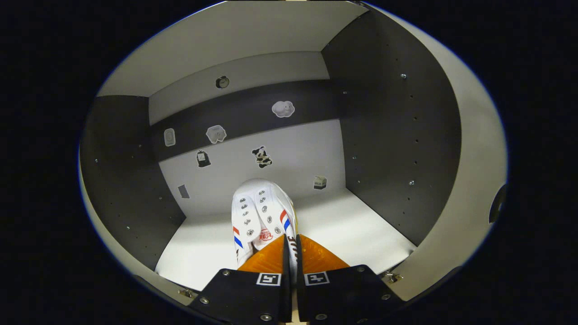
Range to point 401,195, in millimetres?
About 173 mm
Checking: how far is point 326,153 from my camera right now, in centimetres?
About 34.8 cm
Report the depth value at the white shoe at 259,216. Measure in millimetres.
About 152 mm
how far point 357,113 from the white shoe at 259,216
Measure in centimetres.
About 26.4 cm
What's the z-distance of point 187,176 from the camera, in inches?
About 11.8 in
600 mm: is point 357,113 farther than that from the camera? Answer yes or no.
No
